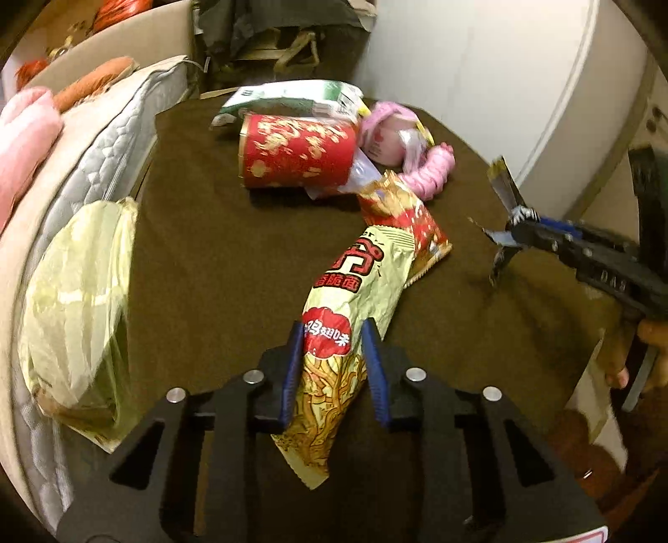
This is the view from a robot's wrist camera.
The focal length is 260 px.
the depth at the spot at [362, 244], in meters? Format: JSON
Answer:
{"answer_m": 0.147}
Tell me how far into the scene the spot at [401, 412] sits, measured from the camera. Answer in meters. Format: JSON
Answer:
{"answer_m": 0.063}
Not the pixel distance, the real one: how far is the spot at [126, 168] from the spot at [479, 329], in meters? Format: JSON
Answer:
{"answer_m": 0.660}
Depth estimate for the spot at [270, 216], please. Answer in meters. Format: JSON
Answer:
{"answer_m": 0.198}
